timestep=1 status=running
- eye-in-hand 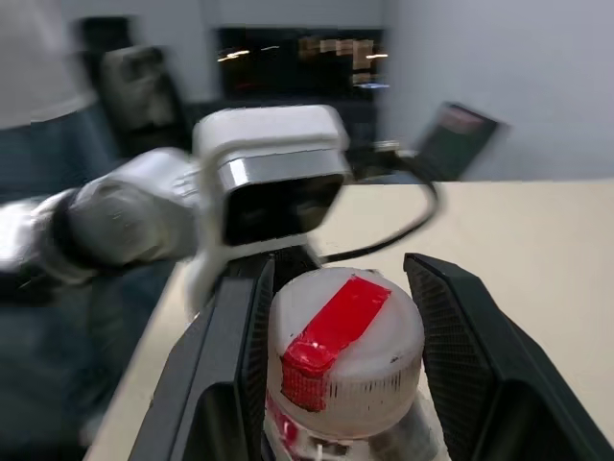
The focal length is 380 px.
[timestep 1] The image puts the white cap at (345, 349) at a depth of 0.079 meters.
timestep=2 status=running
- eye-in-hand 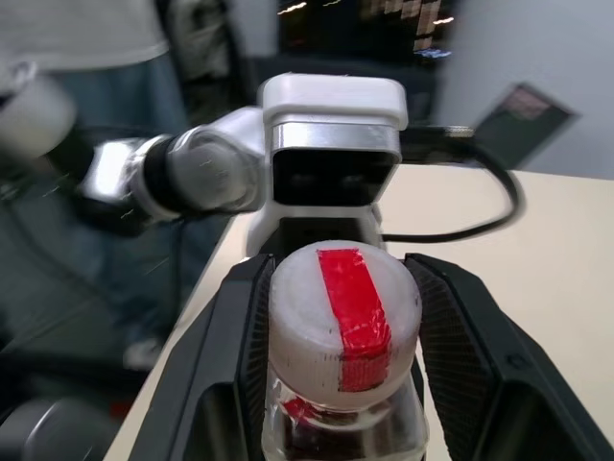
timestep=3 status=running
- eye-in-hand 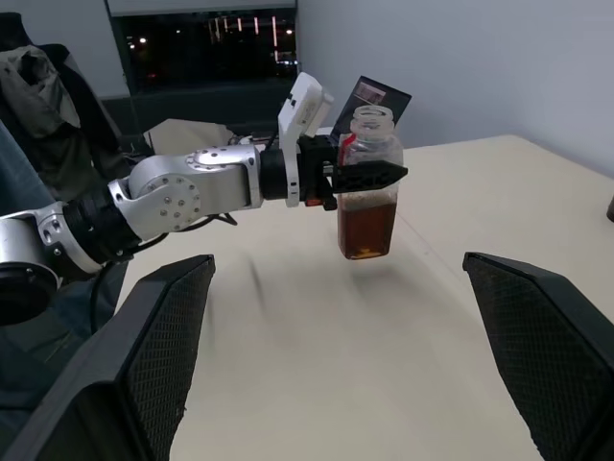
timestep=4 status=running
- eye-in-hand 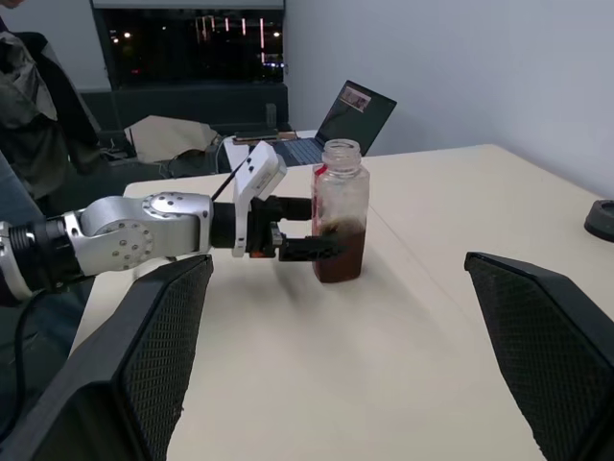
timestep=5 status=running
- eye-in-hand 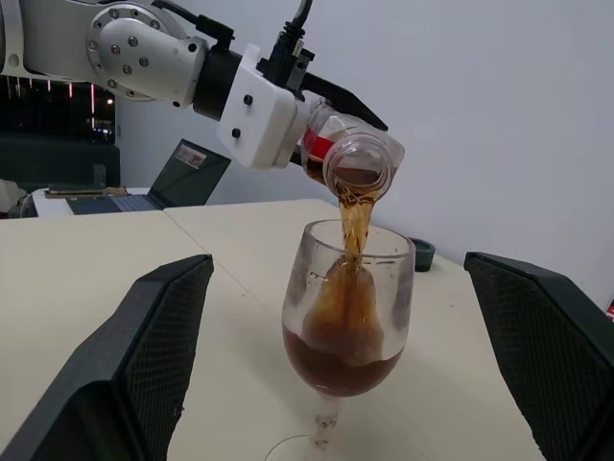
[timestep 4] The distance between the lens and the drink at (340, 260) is 0.434 meters.
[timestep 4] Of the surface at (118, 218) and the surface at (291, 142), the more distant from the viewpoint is the surface at (291, 142).
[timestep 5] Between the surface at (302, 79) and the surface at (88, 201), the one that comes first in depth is the surface at (302, 79).
